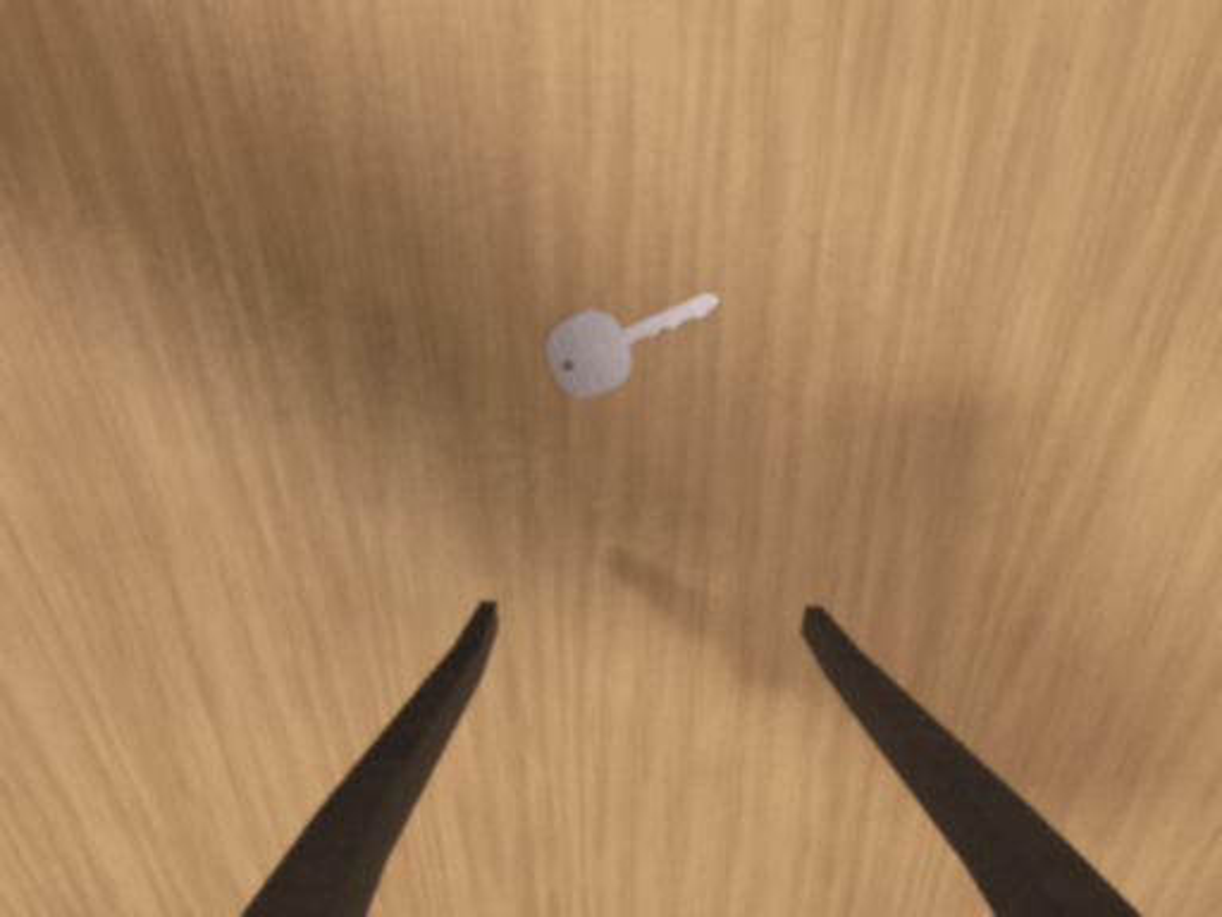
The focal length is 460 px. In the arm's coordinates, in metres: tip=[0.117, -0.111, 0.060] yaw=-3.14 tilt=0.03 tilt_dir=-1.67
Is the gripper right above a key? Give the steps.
Key: pixel (607, 345)
Where the gripper would land: (637, 523)
Error right in the picture ≈ -0.013 m
Error up in the picture ≈ 0.070 m
Picture right, in the arm's axes = (cos(yaw), sin(yaw)) = (cos(-3.14), sin(-3.14)) = (-1.000, -0.002)
Picture up, in the arm's axes = (-sin(yaw), cos(yaw)) = (0.002, -1.000)
Move = error right × picture right + error up × picture up = -0.013 × (-1.000, -0.002) + 0.070 × (0.002, -1.000) = (0.013, -0.070) m
New position = tip + move = (0.117, -0.111) + (0.013, -0.070) = (0.130, -0.181) m
Distance to move = √(0.013² + (-0.070)²) = 0.071 m
Lined up (within 0.02 m)? 0.071 ≥ 0.02, so no
